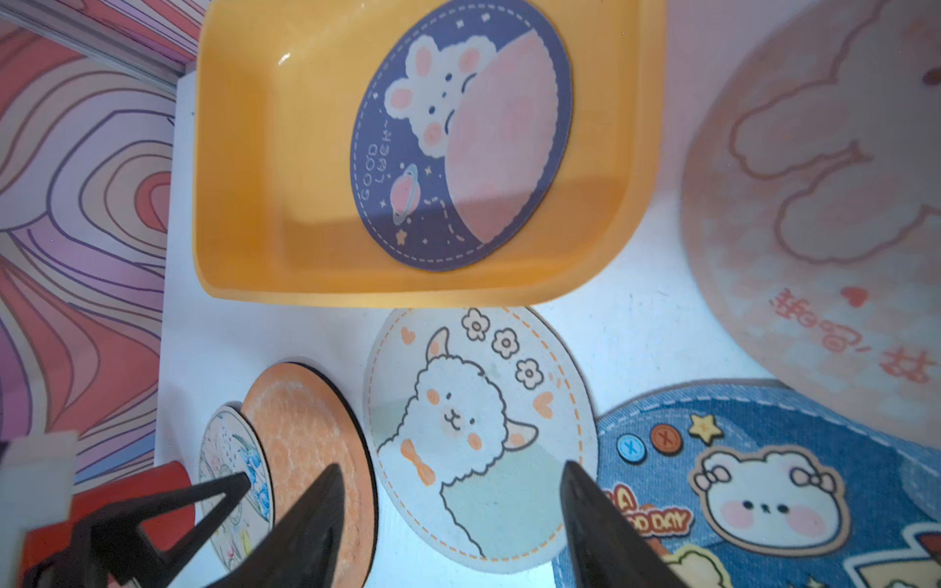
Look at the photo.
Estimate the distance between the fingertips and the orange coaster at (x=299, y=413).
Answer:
270 mm
